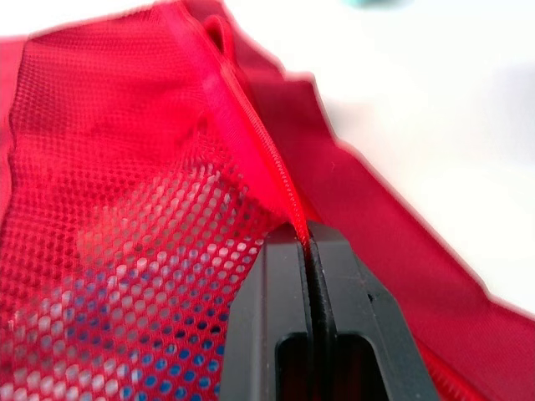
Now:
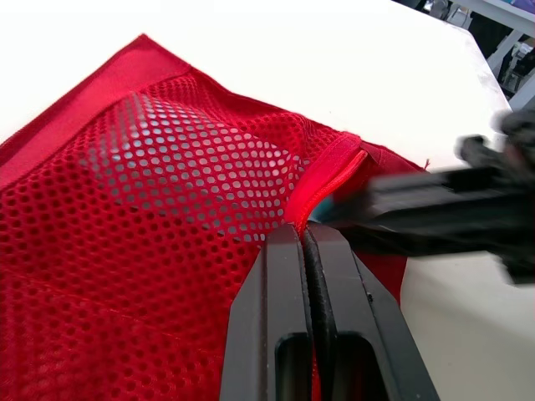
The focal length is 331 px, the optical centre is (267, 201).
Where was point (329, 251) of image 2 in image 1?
on the gripper
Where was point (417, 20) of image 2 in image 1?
out of view
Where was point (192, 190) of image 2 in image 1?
moved
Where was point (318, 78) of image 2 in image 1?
out of view
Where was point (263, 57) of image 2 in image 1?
out of view
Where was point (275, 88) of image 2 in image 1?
out of view
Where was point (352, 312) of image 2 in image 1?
on the gripper
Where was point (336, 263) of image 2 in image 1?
on the gripper
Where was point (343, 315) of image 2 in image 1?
on the gripper
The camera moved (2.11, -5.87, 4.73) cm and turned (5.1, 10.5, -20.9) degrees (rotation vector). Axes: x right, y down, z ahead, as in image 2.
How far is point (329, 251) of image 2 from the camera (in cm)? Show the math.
In image 1: it moves with the camera, so can't triangulate
Depth by eye ~ 7.4 cm
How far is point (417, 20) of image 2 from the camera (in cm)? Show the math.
In image 1: out of view, so can't triangulate
Depth by eye ~ 44.5 cm
